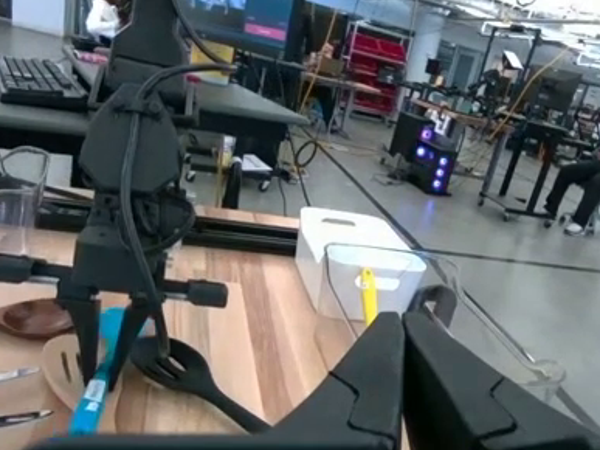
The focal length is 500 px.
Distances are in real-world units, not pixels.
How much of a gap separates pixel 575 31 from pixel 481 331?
606.1cm

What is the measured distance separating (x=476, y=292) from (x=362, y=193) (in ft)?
5.75

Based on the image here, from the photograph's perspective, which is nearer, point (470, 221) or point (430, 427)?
point (430, 427)

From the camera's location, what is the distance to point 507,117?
15.458 feet

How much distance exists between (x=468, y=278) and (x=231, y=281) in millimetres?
2858

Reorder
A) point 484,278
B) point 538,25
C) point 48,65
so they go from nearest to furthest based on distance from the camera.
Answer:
point 48,65 → point 484,278 → point 538,25

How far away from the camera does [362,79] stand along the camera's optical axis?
19.075 feet

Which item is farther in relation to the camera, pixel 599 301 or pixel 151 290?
pixel 599 301

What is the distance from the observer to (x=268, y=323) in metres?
0.59

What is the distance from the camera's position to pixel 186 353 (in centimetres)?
48.5

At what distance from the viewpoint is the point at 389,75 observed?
5.79 metres

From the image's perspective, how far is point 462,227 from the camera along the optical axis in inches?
167.13

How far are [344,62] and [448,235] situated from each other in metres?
2.64

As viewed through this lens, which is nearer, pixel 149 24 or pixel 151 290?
pixel 151 290

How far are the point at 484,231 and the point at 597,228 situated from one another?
183.8 cm

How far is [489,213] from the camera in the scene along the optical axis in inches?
192.92

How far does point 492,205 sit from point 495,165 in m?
0.43

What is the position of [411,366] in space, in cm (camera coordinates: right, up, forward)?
(1.9, -2.4, 8.3)

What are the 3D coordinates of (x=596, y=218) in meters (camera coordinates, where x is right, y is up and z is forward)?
(3.137, 0.078, 5.039)

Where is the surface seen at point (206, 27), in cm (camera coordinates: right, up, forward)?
(-19.6, 42.5, 113.3)

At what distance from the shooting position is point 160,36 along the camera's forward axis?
1.491ft

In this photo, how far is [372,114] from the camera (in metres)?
6.26

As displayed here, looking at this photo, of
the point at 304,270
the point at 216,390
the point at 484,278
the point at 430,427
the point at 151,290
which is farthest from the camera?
the point at 484,278
